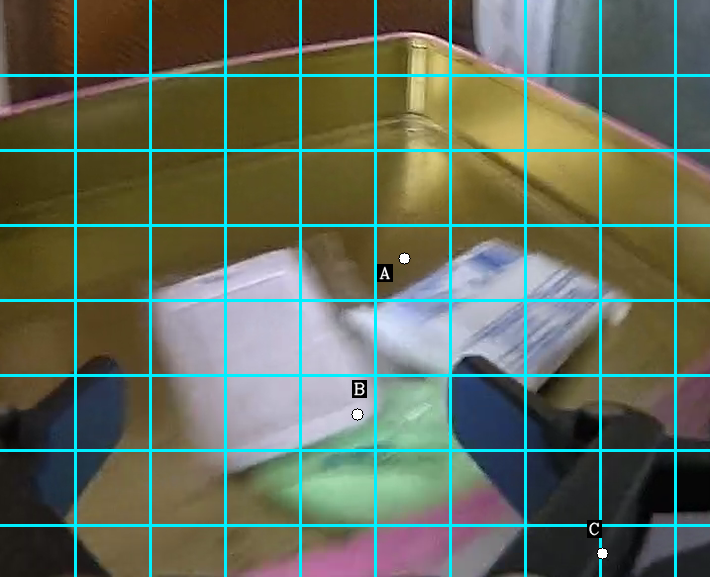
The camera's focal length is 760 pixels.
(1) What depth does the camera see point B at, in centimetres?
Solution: Point B sits about 26.6 cm away.
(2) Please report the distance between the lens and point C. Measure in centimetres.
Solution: Somewhere near 7.0 cm.
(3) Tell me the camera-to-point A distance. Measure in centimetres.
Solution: Around 36.6 cm.
